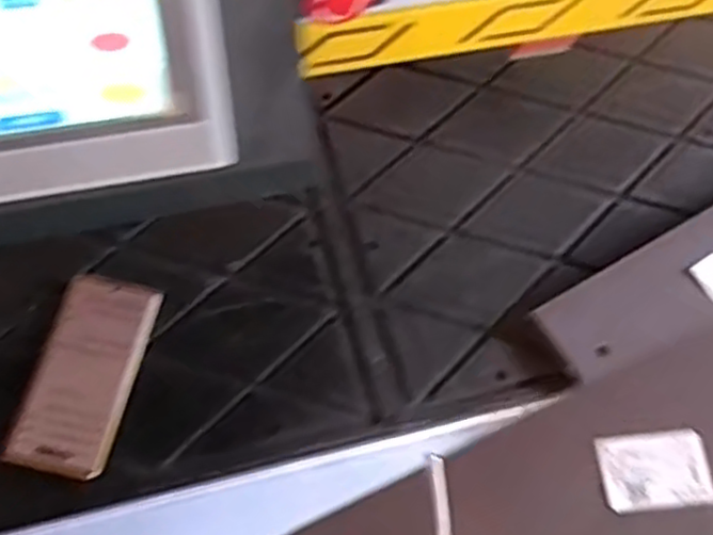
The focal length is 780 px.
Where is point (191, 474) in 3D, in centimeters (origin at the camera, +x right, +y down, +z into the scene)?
(-13.2, 16.6, 61.9)

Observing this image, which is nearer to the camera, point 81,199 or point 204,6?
point 204,6

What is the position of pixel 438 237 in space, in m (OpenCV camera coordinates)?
(0.075, -0.028, 0.723)

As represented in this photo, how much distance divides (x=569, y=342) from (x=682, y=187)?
0.227 m

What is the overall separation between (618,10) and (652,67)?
0.337 metres

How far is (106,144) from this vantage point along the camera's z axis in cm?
34.5

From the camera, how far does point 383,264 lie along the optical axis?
2.316 feet

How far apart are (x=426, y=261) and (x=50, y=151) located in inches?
16.75

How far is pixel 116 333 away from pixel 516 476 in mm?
349

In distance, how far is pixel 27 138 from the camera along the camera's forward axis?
0.335 m

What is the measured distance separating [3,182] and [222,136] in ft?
0.322

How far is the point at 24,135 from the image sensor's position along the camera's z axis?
1.100 feet

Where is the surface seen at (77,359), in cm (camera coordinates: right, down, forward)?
(-22.7, 7.5, 62.9)

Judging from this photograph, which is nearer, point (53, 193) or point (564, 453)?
point (53, 193)

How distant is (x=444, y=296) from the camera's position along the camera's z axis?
69.9 centimetres

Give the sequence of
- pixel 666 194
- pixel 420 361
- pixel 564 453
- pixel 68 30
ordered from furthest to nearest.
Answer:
pixel 666 194, pixel 420 361, pixel 564 453, pixel 68 30

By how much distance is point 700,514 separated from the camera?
44.8cm

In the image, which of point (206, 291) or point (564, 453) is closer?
point (564, 453)

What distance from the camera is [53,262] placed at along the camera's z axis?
66.5 cm

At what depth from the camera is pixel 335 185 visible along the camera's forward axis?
0.728 metres

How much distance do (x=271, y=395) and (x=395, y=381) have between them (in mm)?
105

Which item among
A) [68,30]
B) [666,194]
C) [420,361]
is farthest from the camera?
[666,194]

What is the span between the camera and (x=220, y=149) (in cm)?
36.3
